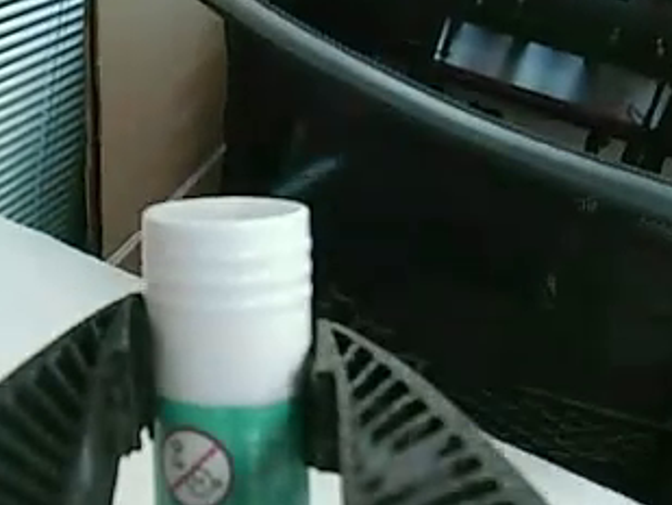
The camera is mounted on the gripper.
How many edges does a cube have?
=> A cube has 12 edges.
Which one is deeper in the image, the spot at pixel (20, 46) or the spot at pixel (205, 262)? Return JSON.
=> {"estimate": "spot at pixel (20, 46)"}
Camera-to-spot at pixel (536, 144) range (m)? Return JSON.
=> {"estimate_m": 0.614}
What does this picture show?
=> It shows a white and green tube between the two black fingers of a gripper, with a large black object behind it.
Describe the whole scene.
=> Two dark, slotted gripper fingers hold an upright white tube with a green lower part and a round crossed-out symbol on it. A white surface lies below, and a large black object with a curved edge fills much of the background. Window blinds and a beige wall are visible at the upper left.
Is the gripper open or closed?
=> The gripper is closed around the white and green tube.
